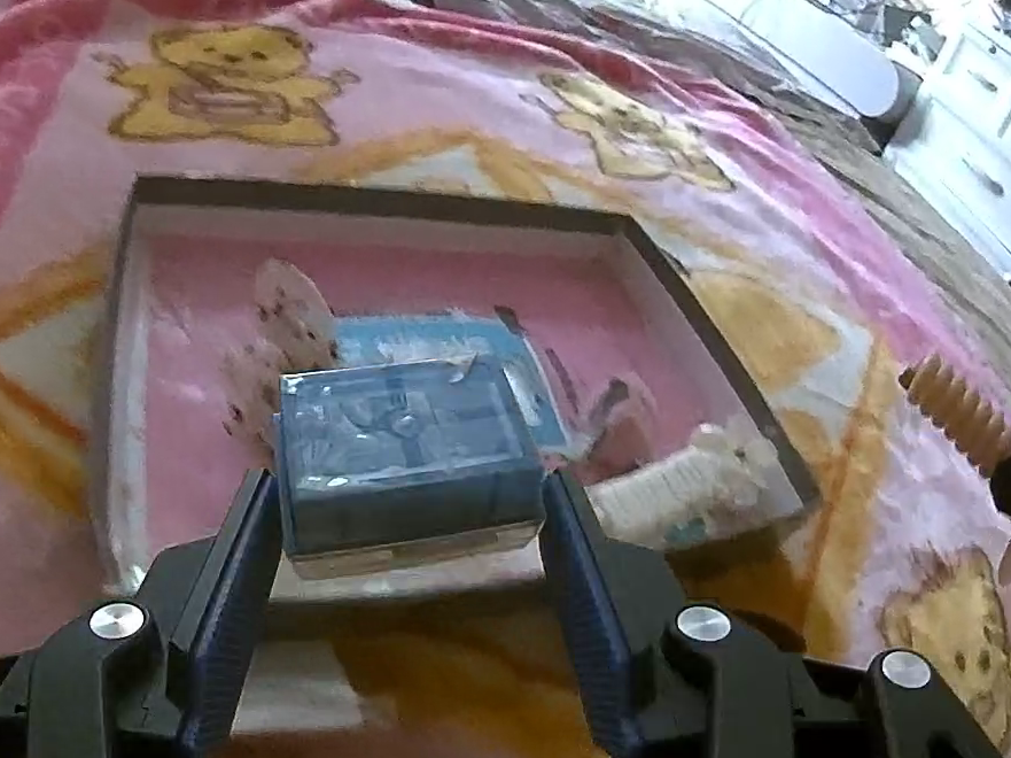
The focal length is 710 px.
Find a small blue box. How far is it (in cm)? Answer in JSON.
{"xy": [397, 459], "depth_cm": 11.0}
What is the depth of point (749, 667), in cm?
6.7
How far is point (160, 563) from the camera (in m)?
0.091
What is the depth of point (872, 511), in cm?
34.0
